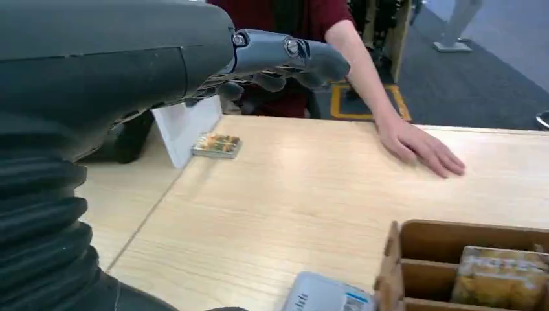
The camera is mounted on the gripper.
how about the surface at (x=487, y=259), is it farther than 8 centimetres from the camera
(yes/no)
Yes
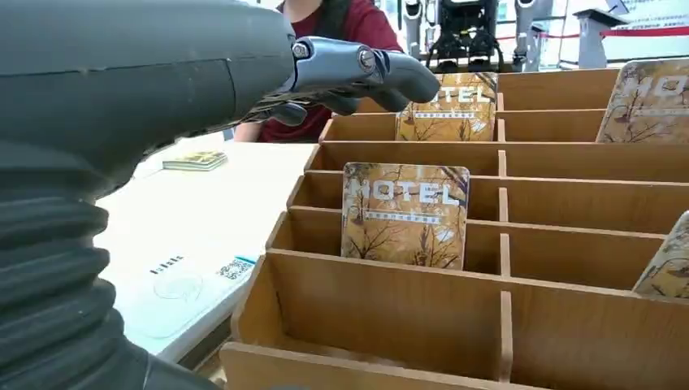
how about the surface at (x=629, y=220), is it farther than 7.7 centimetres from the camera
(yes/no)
Yes
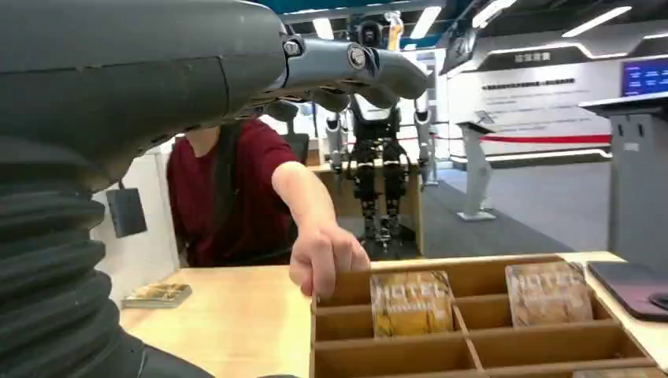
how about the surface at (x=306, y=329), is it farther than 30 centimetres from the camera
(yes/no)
Yes
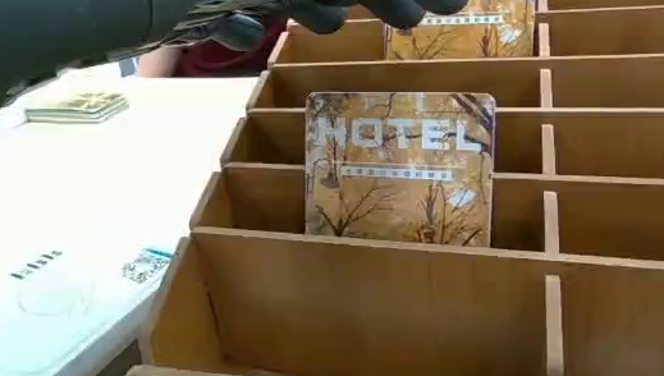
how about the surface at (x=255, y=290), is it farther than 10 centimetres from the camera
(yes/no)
Yes
